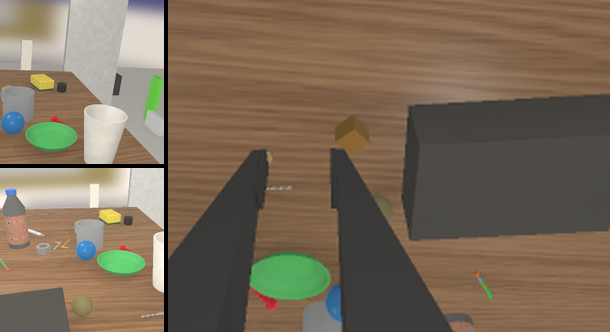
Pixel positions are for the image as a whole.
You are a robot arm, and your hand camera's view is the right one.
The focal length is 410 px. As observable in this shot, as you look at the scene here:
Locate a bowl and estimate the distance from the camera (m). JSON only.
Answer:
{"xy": [290, 276], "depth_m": 0.636}

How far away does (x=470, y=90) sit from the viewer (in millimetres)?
433

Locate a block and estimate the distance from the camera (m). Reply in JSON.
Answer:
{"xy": [353, 135], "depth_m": 0.422}

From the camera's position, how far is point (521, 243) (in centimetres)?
64.4

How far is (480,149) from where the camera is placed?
1.321 feet

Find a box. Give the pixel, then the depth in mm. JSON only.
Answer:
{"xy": [523, 166], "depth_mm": 427}

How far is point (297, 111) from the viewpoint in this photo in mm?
423

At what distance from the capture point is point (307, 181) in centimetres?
50.0

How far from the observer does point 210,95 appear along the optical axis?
394 mm
